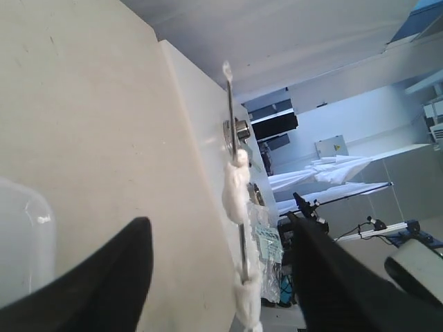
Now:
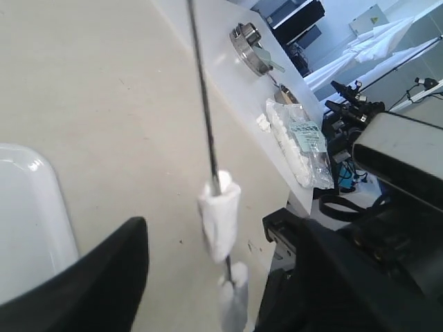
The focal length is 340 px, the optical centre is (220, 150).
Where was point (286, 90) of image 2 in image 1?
[257, 189]
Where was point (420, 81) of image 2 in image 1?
[372, 221]
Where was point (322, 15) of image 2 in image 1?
[295, 128]
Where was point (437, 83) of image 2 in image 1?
[386, 227]
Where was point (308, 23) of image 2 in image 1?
[281, 130]
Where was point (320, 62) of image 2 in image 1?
[281, 167]
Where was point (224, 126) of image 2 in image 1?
[202, 211]
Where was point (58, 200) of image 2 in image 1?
[52, 261]
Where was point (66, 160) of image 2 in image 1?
[68, 216]
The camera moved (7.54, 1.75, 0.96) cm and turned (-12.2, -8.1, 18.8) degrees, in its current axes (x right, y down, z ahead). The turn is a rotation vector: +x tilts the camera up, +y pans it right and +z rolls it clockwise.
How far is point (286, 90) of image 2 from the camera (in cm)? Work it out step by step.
In image 1: (257, 189)
Lens distortion: small
Without the rotation = (257, 189) rotated by (12.2, 8.1, -18.8) degrees = (305, 95)
Parallax in x = 305 − 286 = 19 px
Pixels from centre = 305 − 220 = 85 px
Depth = (focal length × move right − pixels from centre × move ahead) ÷ parallax = (340 × 7.54 − 85 × 0.96) ÷ 19 = (2563.6 − 81.6) ÷ 19 = 2482 ÷ 19 = 130.6 cm
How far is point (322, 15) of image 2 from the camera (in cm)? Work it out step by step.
In image 1: (295, 128)
Lens distortion: small
Without the rotation = (295, 128) rotated by (12.2, 8.1, -18.8) degrees = (327, 18)
Parallax in x = 327 − 322 = 5 px, too small to triangulate
Depth ≈ 508.6 cm
